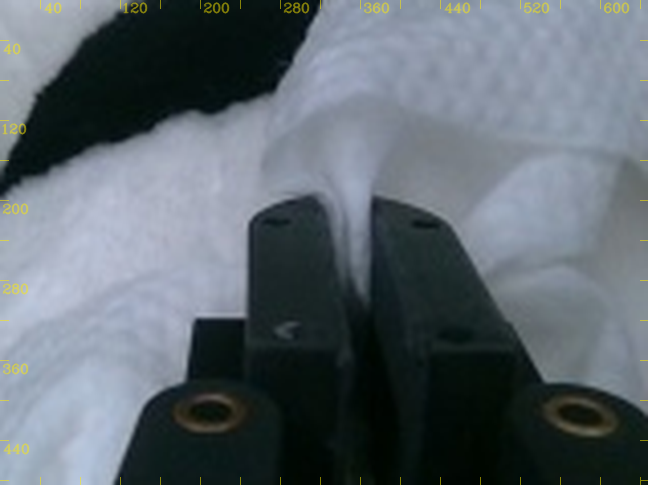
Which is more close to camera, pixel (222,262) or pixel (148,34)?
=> pixel (222,262)
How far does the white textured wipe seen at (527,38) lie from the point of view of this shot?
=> 5.1 in
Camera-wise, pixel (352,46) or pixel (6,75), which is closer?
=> pixel (352,46)
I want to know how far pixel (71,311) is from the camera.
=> 4.4 in
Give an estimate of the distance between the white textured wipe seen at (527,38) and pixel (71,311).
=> 2.9 in
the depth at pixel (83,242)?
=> 4.7 in
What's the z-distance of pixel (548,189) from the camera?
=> 4.8 in
